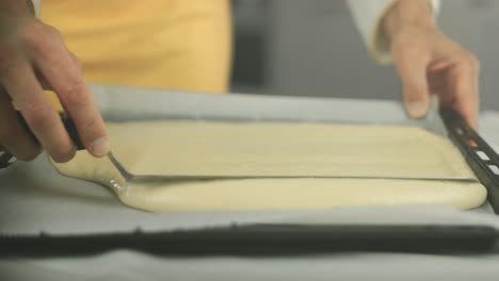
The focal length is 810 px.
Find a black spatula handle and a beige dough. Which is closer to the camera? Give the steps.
Black spatula handle: pixel (66, 126), depth ~ 57.3 cm
Beige dough: pixel (278, 160), depth ~ 68.1 cm
Compare the depths: 57.3 < 68.1
Closer: black spatula handle
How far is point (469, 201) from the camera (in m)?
0.618
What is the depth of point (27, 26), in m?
0.538
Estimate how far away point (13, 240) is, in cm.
54.1
